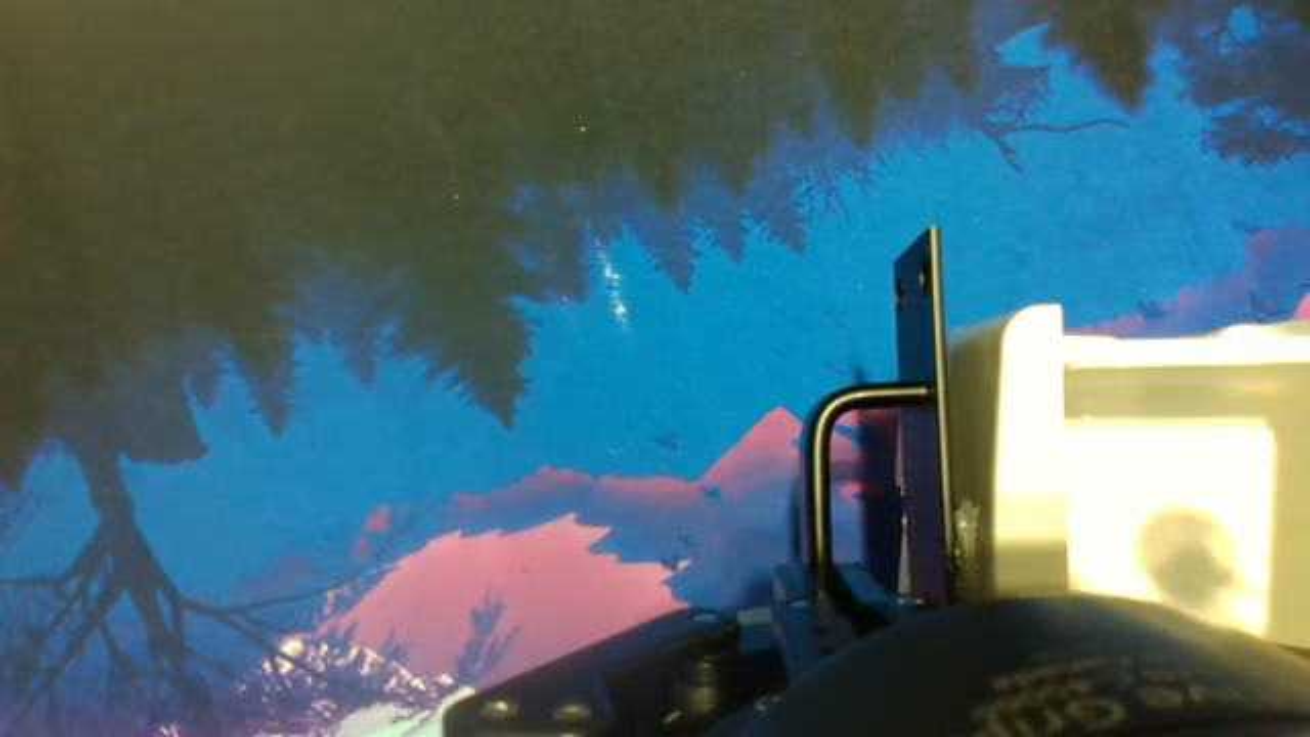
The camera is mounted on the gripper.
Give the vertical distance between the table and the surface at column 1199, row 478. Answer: about 3.4 centimetres
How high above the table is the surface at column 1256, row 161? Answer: about 0.0 centimetres
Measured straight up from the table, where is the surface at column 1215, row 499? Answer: about 3.0 centimetres
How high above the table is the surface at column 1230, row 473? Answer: about 2.9 centimetres
